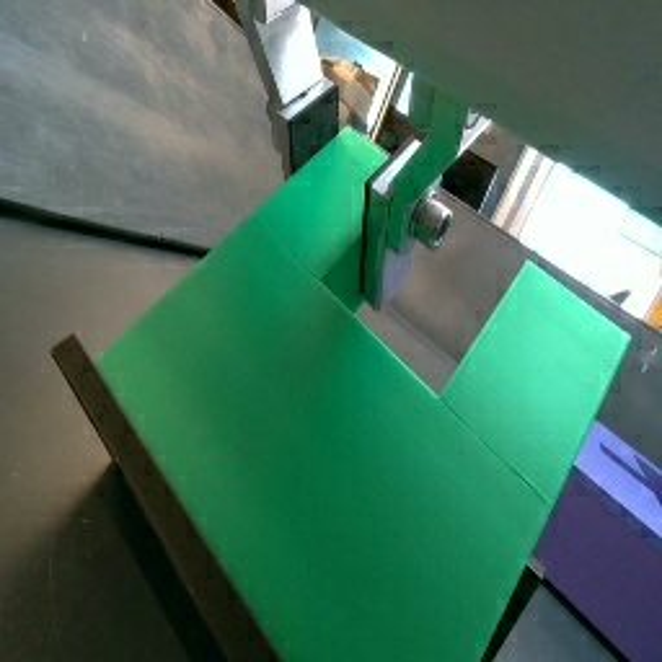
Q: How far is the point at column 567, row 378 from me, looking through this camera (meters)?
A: 0.097
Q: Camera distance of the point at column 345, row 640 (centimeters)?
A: 7.7
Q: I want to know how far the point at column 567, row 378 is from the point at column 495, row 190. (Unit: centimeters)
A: 255.3
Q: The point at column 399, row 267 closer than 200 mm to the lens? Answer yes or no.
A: Yes
